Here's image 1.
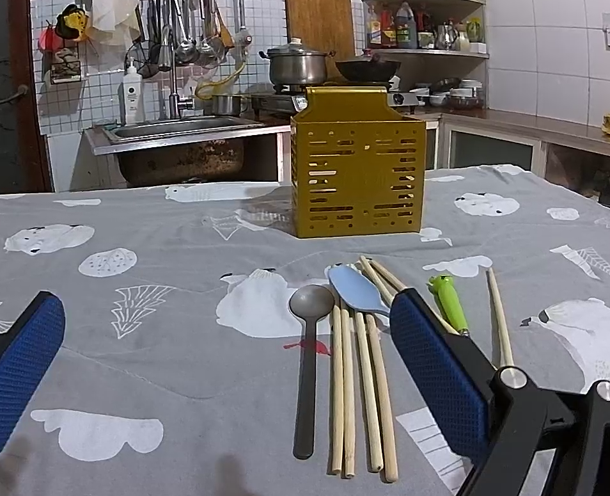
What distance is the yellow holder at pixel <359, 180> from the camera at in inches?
About 17.1 inches.
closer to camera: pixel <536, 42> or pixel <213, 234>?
Pixel <213, 234>.
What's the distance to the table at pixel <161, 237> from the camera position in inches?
About 17.1 inches.
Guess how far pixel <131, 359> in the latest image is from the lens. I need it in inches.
About 9.7 inches.
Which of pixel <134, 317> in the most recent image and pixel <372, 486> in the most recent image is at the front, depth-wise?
Pixel <372, 486> in the most recent image.
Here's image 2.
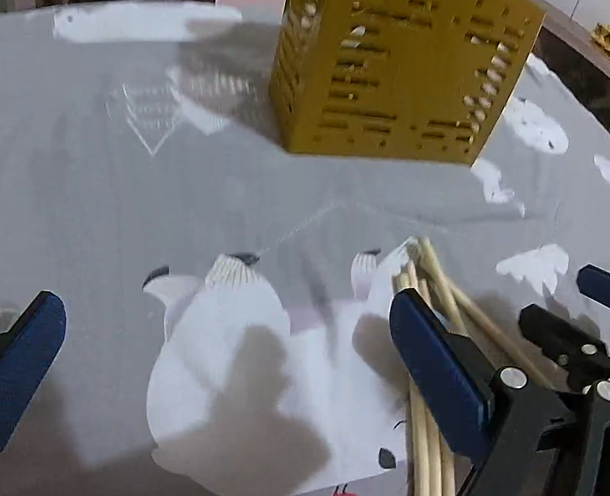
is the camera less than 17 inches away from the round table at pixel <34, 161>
Yep.
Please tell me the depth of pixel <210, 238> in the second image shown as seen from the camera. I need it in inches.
About 7.2 inches.
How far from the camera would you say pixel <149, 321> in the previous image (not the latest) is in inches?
About 11.4 inches.
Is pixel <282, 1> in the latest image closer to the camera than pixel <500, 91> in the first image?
Yep.
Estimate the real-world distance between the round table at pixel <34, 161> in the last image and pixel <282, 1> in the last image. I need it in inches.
About 49.0 inches.
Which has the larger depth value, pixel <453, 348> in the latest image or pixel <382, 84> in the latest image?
Pixel <382, 84> in the latest image.
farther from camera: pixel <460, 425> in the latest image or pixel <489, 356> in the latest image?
Pixel <489, 356> in the latest image.
